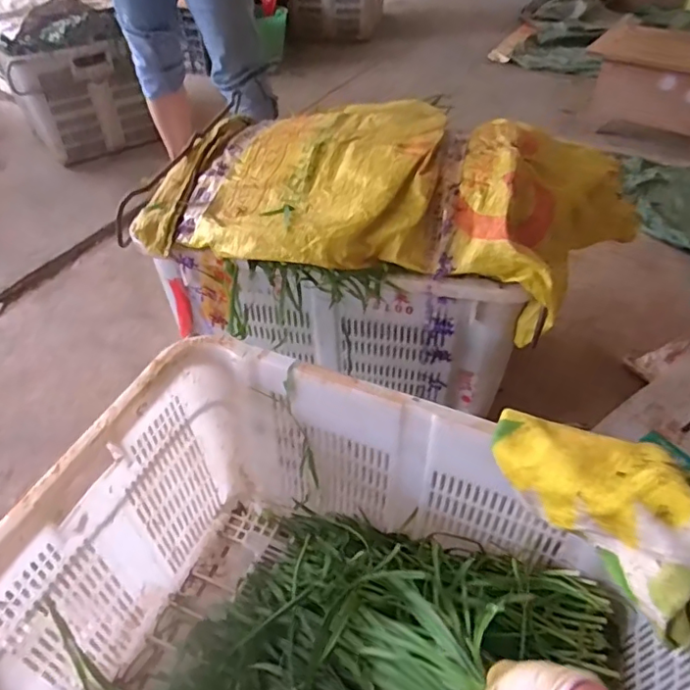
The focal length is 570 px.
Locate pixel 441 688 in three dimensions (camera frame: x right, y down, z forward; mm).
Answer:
(93, 332, 548)

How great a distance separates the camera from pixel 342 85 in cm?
227.8

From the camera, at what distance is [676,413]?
3.422 feet

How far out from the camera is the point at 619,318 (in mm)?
1328

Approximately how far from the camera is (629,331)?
128.2cm

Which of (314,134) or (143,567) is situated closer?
(143,567)

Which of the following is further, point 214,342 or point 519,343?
point 519,343

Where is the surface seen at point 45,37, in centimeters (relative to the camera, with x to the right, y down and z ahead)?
(-89.9, -92.3, 170.1)

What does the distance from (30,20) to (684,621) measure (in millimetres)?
2181

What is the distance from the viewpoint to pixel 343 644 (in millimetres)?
661

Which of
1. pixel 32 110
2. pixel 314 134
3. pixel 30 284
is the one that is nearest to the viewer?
pixel 314 134

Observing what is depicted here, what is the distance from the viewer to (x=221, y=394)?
0.82 meters

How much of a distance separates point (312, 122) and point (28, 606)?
864mm

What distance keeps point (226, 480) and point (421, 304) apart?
42.5 cm

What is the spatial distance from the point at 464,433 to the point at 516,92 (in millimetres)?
2099

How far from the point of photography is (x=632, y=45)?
1940 mm

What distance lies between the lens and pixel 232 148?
1.00 meters

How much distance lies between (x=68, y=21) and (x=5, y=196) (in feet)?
1.85

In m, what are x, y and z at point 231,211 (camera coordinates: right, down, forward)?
(-0.177, -0.209, 0.887)

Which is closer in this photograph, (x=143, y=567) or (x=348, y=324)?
(x=143, y=567)

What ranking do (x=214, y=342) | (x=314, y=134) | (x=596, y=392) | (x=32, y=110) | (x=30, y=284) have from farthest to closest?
(x=32, y=110) → (x=30, y=284) → (x=596, y=392) → (x=314, y=134) → (x=214, y=342)

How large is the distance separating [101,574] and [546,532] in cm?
56.6

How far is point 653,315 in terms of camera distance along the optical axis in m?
1.30
